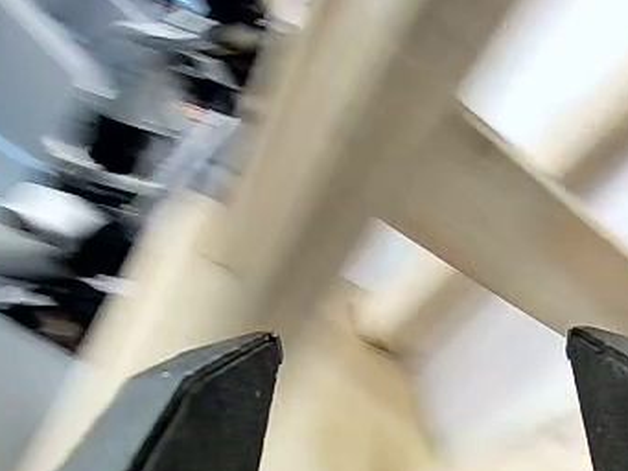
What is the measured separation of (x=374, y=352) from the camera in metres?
0.30

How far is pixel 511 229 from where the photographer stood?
4.47 inches

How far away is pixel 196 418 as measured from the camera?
7.1 cm

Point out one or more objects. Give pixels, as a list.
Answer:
- legs (406, 70)

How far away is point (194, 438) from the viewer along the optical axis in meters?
0.07

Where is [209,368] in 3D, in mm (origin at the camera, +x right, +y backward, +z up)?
(-14, -78, -18)

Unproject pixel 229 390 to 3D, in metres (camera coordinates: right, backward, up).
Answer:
(-0.012, -0.081, -0.022)

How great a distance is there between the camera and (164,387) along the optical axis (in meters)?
0.07

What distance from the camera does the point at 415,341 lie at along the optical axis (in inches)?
12.07

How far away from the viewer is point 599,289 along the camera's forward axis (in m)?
0.12

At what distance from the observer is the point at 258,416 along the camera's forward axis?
0.09 m
